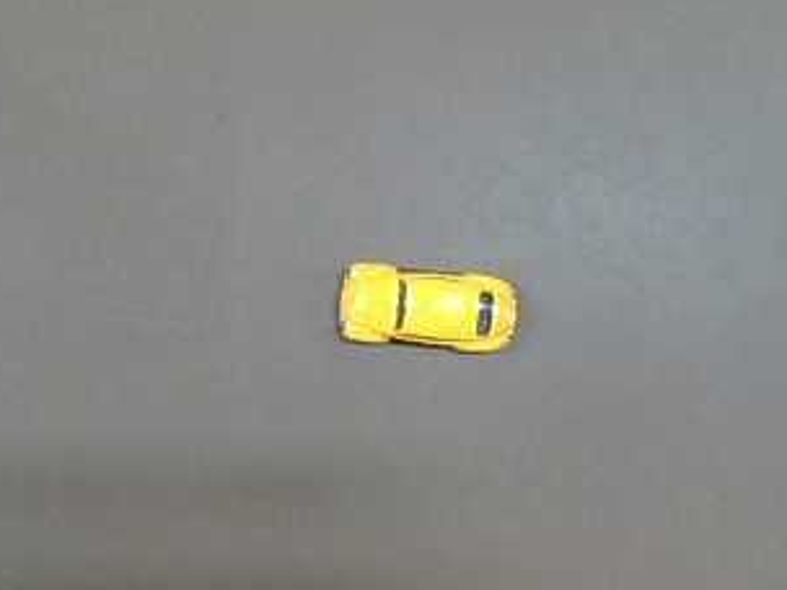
**Tell me the distance from the viewpoint to the yellow beetle car seen at (392,306). Roughly is fine. Use a full sentence.**
The yellow beetle car seen at (392,306) is at a depth of 0.58 meters.

**How wide is the yellow beetle car seen at (392,306), for grasping purposes? Roughly is fine. Use a full sentence.**
The width of the yellow beetle car seen at (392,306) is 0.04 meters.

**How much length does the yellow beetle car seen at (392,306) have? Roughly is fine. Use a full sentence.**
Physically, the yellow beetle car seen at (392,306) is about 0.10 meters in length.

